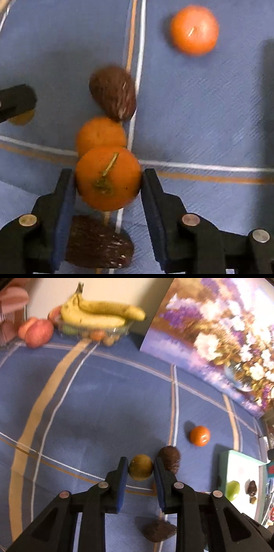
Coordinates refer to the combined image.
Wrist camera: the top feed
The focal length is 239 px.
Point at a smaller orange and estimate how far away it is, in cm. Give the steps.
Pixel: (101, 134)
Endpoints: (75, 140), (123, 128)
Span in the image = sqrt((123 - 75)^2 + (140 - 128)^2) = 49 px
Real span ≈ 3.4 cm
Depth = focal length * real span / span in the image = 239 * 3.4 / 49 = 16.6 cm
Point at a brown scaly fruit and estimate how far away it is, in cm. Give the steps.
Pixel: (113, 93)
Endpoints: (98, 68), (133, 115)
Span in the image = sqrt((133 - 98)^2 + (115 - 68)^2) = 59 px
Real span ≈ 4.4 cm
Depth = focal length * real span / span in the image = 239 * 4.4 / 59 = 17.8 cm
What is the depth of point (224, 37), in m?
0.175
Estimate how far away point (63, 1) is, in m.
0.266
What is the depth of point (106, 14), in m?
0.230
